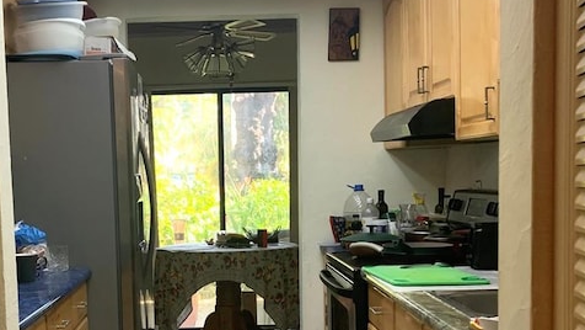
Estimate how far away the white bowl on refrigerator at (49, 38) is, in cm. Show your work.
Edge pixels: (15, 36), (84, 38)
Real size ~ 28.5 cm
Apparent size = sqrt((84 - 15)**2 + (38 - 36)**2) = 69 px
Focal length ~ 630 px
Depth = focal length * real size / apparent size = 630 * 28.5 / 69 = 260.2 cm
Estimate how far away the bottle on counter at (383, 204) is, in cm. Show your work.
Edge pixels: (378, 189), (385, 219)
Real size ~ 16.2 cm
Apparent size = sqrt((385 - 378)**2 + (219 - 189)**2) = 31 px
Depth = focal length * real size / apparent size = 630 * 16.2 / 31 = 329.2 cm
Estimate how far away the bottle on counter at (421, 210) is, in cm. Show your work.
Edge pixels: (417, 192), (419, 224)
Real size ~ 17.1 cm
Apparent size = sqrt((419 - 417)**2 + (224 - 192)**2) = 32 px
Depth = focal length * real size / apparent size = 630 * 17.1 / 32 = 336.7 cm
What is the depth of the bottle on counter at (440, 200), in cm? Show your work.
Edge pixels: (443, 187), (438, 214)
Real size ~ 14.4 cm
Apparent size = sqrt((443 - 438)**2 + (214 - 187)**2) = 27 px
Depth = focal length * real size / apparent size = 630 * 14.4 / 27 = 336.0 cm
